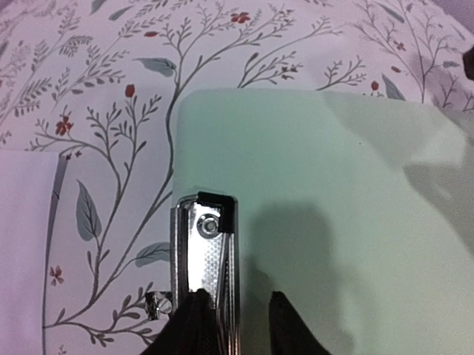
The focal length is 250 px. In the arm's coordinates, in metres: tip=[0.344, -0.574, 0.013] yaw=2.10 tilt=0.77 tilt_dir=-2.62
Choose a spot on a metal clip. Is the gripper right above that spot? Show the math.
Metal clip: pixel (204, 258)
Going straight down, the gripper lands at: (236, 303)
Offset right in the picture ≈ -0.012 m
Offset up in the picture ≈ 0.019 m
Picture right, in the arm's axes = (cos(yaw), sin(yaw)) = (cos(2.10), sin(2.10)) = (-0.505, 0.863)
Picture up, in the arm's axes = (-sin(yaw), cos(yaw)) = (-0.863, -0.505)
Move = offset right × picture right + offset up × picture up = -0.012 × (-0.505, 0.863) + 0.019 × (-0.863, -0.505) = (-0.010, -0.020) m
Target = tip + move = (0.344, -0.574) + (-0.010, -0.020) = (0.334, -0.594) m
Distance to move = √((-0.010)² + (-0.020)²) = 0.022 m
Lined up (within 0.02 m)? 0.022 ≥ 0.02, so no
